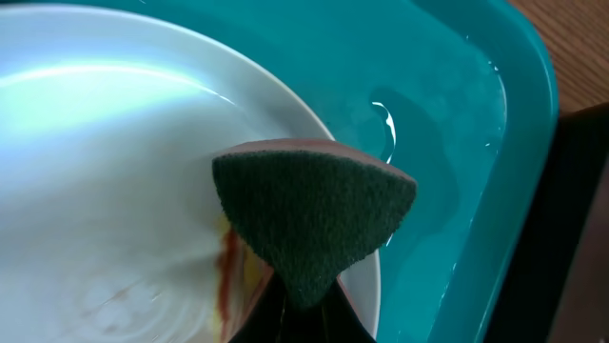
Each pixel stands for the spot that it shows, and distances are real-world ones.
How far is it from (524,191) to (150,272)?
16.4 centimetres

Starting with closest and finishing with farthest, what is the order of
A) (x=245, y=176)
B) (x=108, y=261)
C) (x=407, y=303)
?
(x=245, y=176) < (x=108, y=261) < (x=407, y=303)

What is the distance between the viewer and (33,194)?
104 millimetres

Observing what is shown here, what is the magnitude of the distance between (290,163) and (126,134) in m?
0.072

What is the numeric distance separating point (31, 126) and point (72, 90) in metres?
0.018

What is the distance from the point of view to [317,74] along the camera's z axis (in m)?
0.132

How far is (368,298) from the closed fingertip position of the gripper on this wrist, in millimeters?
45

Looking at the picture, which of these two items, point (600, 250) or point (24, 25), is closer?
point (24, 25)

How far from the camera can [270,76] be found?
4.60 inches

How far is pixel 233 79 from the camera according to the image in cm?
11.7

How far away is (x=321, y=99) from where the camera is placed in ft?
0.434

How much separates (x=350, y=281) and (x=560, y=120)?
126mm

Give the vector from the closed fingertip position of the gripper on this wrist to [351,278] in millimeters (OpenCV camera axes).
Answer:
(21, 11, 35)

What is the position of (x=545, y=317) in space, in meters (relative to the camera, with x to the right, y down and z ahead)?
(0.092, 0.056, 0.116)

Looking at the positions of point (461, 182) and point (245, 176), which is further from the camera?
point (461, 182)

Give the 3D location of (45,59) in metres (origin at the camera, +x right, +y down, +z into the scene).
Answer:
(-0.086, -0.037, 0.102)

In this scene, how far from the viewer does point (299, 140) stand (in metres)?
0.122

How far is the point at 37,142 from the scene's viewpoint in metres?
0.104

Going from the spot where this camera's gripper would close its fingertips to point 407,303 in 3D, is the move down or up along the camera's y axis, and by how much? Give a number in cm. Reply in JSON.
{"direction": "down", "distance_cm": 2.7}

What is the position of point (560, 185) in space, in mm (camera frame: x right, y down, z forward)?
(111, 6, 131)

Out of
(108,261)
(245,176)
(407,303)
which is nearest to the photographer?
(245,176)

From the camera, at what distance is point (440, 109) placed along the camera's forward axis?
14.7 centimetres

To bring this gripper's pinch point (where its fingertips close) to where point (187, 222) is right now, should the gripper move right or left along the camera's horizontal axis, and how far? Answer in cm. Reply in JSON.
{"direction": "left", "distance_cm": 4.3}

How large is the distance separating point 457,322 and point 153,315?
131 millimetres

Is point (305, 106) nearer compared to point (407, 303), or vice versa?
point (305, 106)

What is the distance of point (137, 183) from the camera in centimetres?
11.1

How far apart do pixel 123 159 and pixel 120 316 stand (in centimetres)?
5.6
